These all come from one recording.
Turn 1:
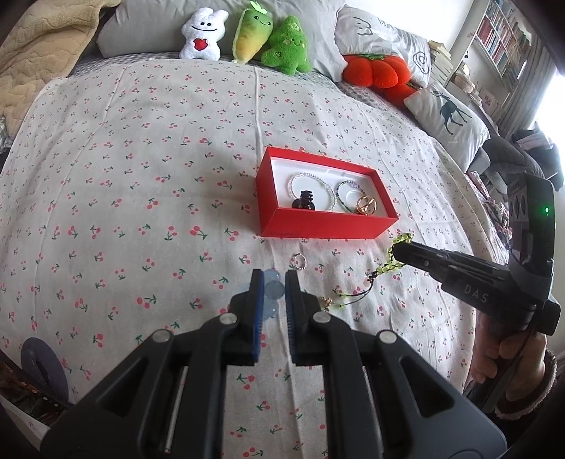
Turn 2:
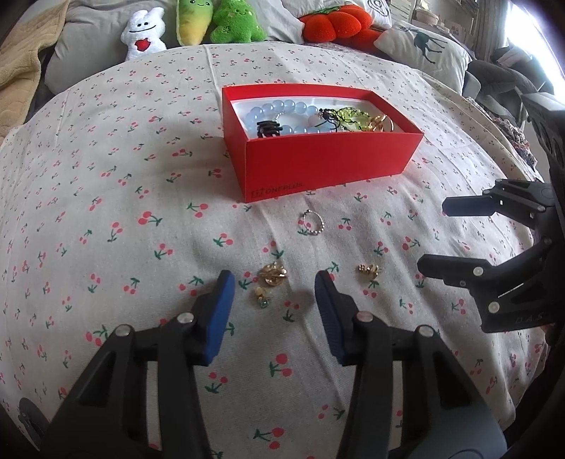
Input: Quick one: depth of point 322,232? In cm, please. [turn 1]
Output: 25 cm
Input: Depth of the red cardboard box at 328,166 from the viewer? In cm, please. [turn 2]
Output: 16 cm
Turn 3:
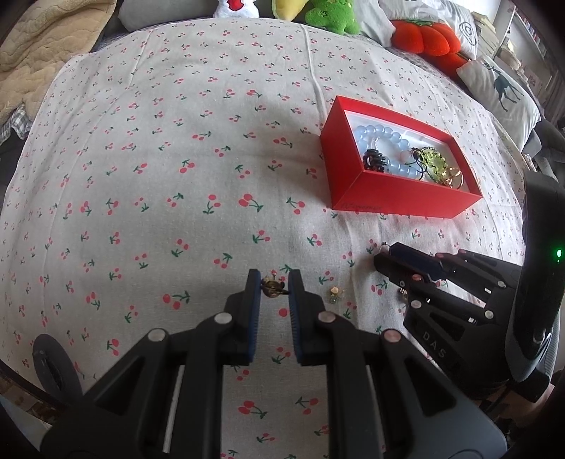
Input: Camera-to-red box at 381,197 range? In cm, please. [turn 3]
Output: 16 cm
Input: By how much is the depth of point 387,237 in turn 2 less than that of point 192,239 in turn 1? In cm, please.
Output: 6 cm
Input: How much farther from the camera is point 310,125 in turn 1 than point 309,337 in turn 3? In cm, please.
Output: 32 cm
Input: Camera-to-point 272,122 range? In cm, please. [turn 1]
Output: 37 cm
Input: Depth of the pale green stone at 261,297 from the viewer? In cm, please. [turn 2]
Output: 12 cm
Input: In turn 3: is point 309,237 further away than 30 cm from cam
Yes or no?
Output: no
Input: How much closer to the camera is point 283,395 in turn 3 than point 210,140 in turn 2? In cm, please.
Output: 9 cm
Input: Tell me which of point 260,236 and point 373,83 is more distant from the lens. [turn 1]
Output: point 373,83
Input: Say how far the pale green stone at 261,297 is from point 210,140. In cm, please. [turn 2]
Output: 15 cm
